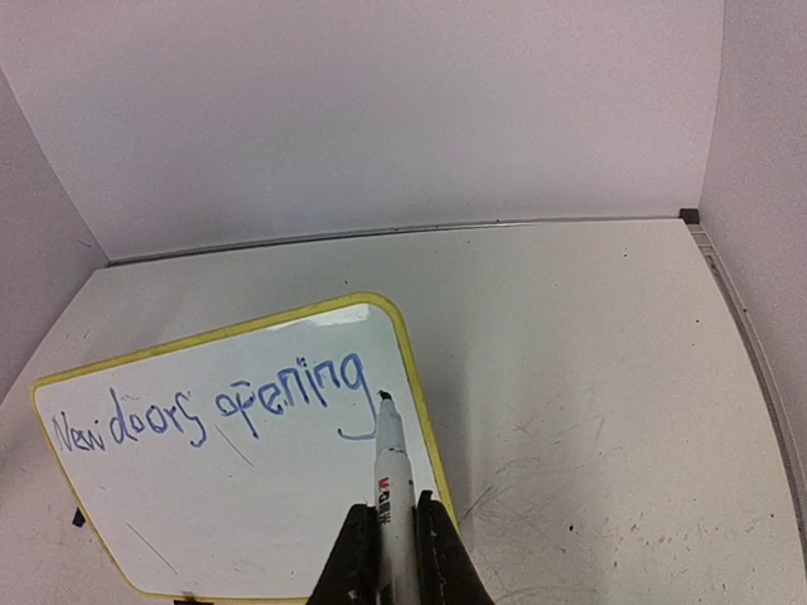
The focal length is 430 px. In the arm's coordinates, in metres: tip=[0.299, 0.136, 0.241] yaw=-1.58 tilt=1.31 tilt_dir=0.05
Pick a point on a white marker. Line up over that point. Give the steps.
White marker: at (392, 470)
Spot straight below the gripper: below the image
Offset right in the image ≈ -0.002 m
Offset up in the image ≈ 0.014 m
Image right, in the arm's axes = (cos(yaw), sin(yaw)) = (cos(-1.58), sin(-1.58)) = (-0.009, -1.000)
Image up, in the arm's axes = (-sin(yaw), cos(yaw)) = (1.000, -0.009)
Move = offset right × image right + offset up × image up = -0.002 × (-0.009, -1.000) + 0.014 × (1.000, -0.009) = (0.014, 0.002) m
Goal = tip + move = (0.299, 0.136) + (0.014, 0.002) = (0.313, 0.138) m
Length of the move = √(0.014² + 0.002²) = 0.014 m
Lined up before the move (within 0.02 m)? 0.014 < 0.02, so yes
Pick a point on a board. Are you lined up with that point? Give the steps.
Board: at (228, 506)
Spot straight below the gripper: below the image
Offset right in the image ≈ -0.148 m
Offset up in the image ≈ 0.066 m
Image right, in the arm's axes = (cos(yaw), sin(yaw)) = (cos(-1.58), sin(-1.58)) = (-0.009, -1.000)
Image up, in the arm's axes = (-sin(yaw), cos(yaw)) = (1.000, -0.009)
Move = offset right × image right + offset up × image up = -0.148 × (-0.009, -1.000) + 0.066 × (1.000, -0.009) = (0.067, 0.147) m
Goal = tip + move = (0.299, 0.136) + (0.067, 0.147) = (0.366, 0.283) m
Length of the move = √(0.067² + 0.147²) = 0.162 m
Lined up (within 0.02 m)? 0.162 ≥ 0.02, so no
